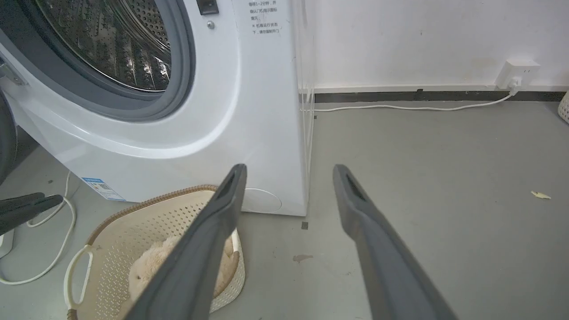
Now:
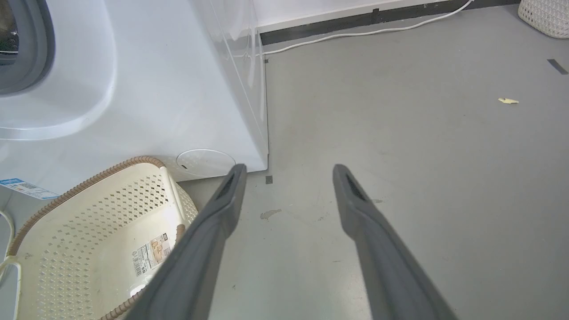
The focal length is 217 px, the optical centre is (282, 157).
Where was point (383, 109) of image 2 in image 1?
[418, 181]
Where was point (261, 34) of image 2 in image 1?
[315, 94]
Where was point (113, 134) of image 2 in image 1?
[197, 165]
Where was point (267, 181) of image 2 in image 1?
[303, 226]
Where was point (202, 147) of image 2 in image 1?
[259, 188]
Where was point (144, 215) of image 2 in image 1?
hidden
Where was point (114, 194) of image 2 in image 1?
[177, 210]
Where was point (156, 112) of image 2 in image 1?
[238, 157]
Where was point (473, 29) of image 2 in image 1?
[511, 120]
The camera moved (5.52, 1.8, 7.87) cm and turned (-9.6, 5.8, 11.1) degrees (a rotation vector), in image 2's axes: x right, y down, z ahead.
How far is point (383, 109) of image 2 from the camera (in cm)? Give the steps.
Match in image 1: (418, 181)
Lens distortion: small
Corrected for the turn = (418, 181) rotated by (9.6, -5.8, -11.1) degrees = (388, 121)
Shift in y = 121 - 109 = 12 px
Pixels from centre = 121 - 157 = -36 px
Depth = (focal length * move down - pixels from centre * move ahead) / shift = (217 * 1.8 - (-36) * 7.87) / 12 = (390.6 - (-283.32)) / 12 = 673.92 / 12 = 56.2 cm
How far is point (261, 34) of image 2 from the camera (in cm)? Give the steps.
Match in image 1: (315, 94)
Lens distortion: small
Corrected for the turn = (315, 94) rotated by (9.6, -5.8, -11.1) degrees = (277, 50)
Shift in x = 277 - 261 = 16 px
Pixels from centre = 277 - 282 = -5 px
Depth = (focal length * move right - pixels from centre * move ahead) / shift = (217 * 5.52 - (-5) * 7.87) / 16 = (1197.84 - (-39.35)) / 16 = 1237.19 / 16 = 77.3 cm
